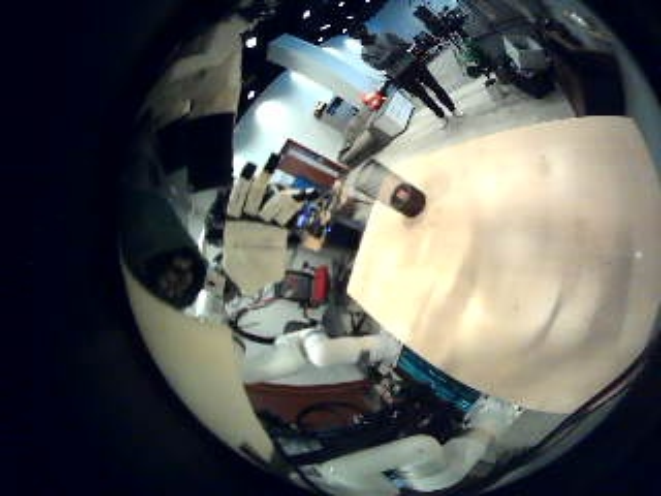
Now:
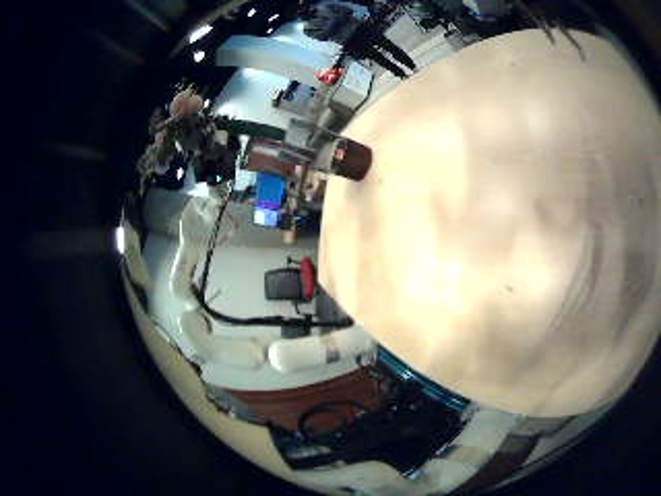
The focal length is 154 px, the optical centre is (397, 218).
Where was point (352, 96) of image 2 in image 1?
[392, 124]
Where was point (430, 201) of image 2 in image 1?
[471, 248]
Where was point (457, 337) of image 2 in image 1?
[477, 341]
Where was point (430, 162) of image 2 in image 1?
[474, 220]
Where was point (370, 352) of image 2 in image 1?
[390, 359]
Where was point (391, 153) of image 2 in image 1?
[442, 204]
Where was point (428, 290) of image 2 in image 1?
[461, 307]
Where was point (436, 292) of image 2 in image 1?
[467, 309]
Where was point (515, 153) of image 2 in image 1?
[530, 227]
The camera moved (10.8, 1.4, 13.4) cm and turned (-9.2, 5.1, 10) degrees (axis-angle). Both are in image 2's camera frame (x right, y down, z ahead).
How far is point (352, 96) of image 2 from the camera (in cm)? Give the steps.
Match in image 1: (392, 124)
Lens distortion: too large to triangulate
Estimated depth: about 211.3 cm
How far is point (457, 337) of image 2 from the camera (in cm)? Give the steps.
Match in image 1: (477, 341)
Lens distortion: too large to triangulate
Estimated depth: about 20.2 cm
